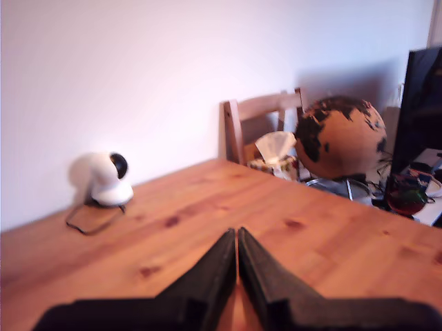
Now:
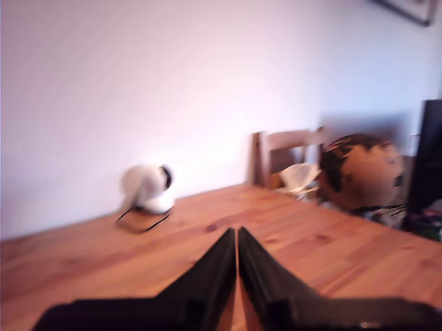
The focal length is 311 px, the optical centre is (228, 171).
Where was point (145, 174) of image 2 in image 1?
[94, 166]
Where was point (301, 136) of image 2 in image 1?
[275, 100]
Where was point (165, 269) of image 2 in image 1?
[112, 285]
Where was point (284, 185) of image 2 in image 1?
[259, 156]
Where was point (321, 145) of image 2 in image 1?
[298, 109]
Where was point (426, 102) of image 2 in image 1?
[409, 53]
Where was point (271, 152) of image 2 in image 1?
[243, 122]
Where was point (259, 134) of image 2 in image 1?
[229, 103]
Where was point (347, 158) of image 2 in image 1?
[324, 125]
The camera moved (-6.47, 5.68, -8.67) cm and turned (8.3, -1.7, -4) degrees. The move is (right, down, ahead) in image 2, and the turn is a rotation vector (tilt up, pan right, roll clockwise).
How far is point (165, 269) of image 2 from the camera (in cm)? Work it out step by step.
Match in image 1: (112, 285)
Lens distortion: small
With the camera's turn undone = (112, 285) rotated by (-8.3, 1.7, 4) degrees = (106, 329)
Disparity in y = 329 - 269 = 60 px
Pixels from centre = 329 - 171 = 158 px
Depth = (focal length * move down - pixels from centre * move ahead) / disparity = (311 * 5.68 - 158 * (-8.67)) / 60 = (1766.48 - (-1369.86)) / 60 = 3136.34 / 60 = 52.3 cm
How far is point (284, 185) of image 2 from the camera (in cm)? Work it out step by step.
Match in image 1: (259, 156)
Lens distortion: small
With the camera's turn undone = (259, 156) rotated by (-8.3, 1.7, 4) degrees = (268, 204)
Disparity in y = 204 - 185 = 19 px
Pixels from centre = 204 - 171 = 33 px
Depth = (focal length * move down - pixels from centre * move ahead) / disparity = (311 * 5.68 - 33 * (-8.67)) / 19 = (1766.48 - (-286.11)) / 19 = 2052.59 / 19 = 108.0 cm
